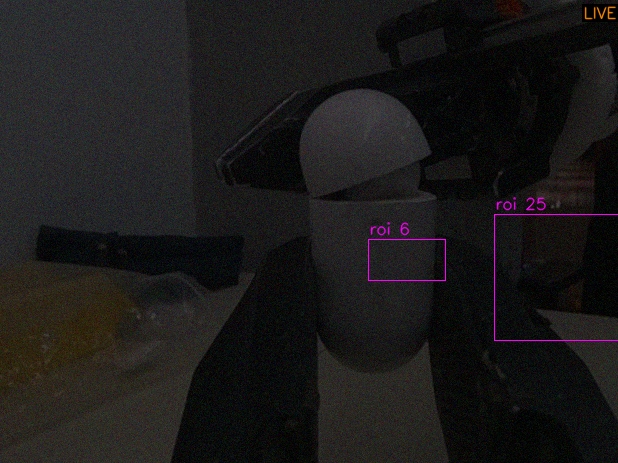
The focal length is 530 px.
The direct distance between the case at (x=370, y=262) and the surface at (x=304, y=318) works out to 1.4 cm.
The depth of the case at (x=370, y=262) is 7.9 cm.
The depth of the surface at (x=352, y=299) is 8.1 cm.
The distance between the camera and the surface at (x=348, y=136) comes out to 8.2 cm.
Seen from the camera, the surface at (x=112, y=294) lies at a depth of 49.7 cm.
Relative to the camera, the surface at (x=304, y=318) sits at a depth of 7.2 cm.
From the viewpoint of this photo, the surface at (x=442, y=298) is 8.1 cm away.
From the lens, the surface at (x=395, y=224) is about 7.8 cm away.
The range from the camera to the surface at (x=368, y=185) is 8.1 cm.
